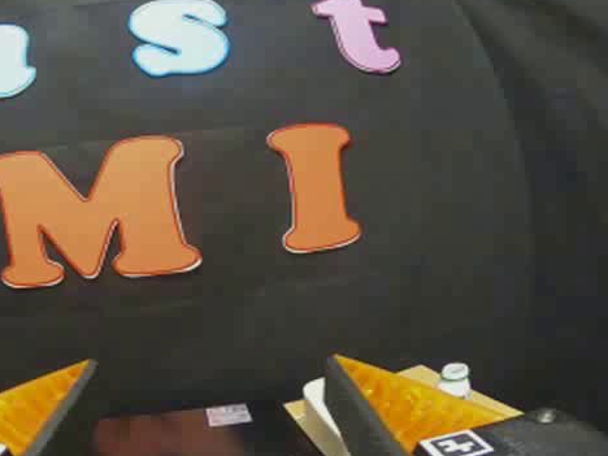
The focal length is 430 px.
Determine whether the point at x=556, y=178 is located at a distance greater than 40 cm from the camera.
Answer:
Yep
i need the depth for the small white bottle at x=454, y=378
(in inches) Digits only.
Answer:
20.8
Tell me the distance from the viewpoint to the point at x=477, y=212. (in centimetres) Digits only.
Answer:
99.2
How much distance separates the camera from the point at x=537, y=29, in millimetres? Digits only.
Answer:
929
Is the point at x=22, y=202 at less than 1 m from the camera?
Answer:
Yep
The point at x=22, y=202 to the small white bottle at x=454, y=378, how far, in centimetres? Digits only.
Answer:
79.6
